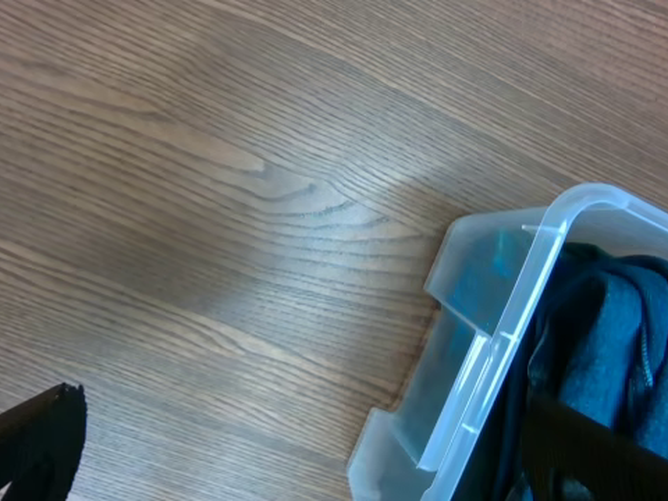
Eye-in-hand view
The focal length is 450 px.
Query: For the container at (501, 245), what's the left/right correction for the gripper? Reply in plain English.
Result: 12.2 cm to the right.
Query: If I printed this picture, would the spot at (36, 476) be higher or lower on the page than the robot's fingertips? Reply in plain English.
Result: The spot at (36, 476) is lower in the picture.
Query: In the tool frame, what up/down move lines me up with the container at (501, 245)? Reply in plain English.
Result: Go 4.5 cm down.
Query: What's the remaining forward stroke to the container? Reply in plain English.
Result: 17.8 cm.
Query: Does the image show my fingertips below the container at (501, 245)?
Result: Yes.
